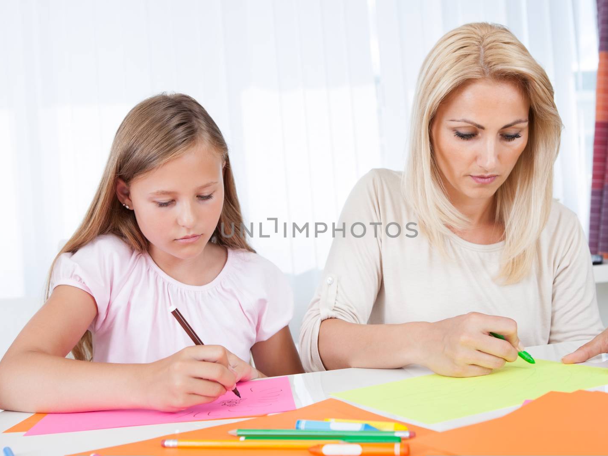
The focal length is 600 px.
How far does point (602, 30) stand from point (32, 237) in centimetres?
257

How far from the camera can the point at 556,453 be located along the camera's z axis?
0.53 meters

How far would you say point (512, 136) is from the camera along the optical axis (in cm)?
109

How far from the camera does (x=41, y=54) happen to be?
7.79 feet

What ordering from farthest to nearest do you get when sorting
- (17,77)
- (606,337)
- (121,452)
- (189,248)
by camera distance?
(17,77) > (189,248) > (606,337) > (121,452)

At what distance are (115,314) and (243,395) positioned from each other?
0.42 metres

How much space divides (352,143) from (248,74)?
1.71 feet

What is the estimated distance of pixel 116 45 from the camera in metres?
2.41

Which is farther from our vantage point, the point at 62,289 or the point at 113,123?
the point at 113,123

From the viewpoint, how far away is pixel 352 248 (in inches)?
45.3

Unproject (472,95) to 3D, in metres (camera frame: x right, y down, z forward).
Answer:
(0.30, -0.24, 1.06)

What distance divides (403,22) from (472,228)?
5.52 feet

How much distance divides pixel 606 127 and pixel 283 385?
7.74ft

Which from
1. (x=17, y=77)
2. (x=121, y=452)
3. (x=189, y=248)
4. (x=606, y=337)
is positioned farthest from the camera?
(x=17, y=77)

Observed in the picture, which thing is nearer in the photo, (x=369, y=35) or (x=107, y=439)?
(x=107, y=439)

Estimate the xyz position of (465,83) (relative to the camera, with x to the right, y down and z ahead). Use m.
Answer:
(0.29, -0.26, 1.07)

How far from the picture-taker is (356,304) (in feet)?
3.64

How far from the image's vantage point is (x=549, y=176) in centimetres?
118

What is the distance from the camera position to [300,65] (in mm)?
2517

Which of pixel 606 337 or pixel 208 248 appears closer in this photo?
pixel 606 337

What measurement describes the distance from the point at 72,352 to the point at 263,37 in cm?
171

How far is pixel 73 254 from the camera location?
1.07 meters

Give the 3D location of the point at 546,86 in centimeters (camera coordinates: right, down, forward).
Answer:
(45, -26, 109)
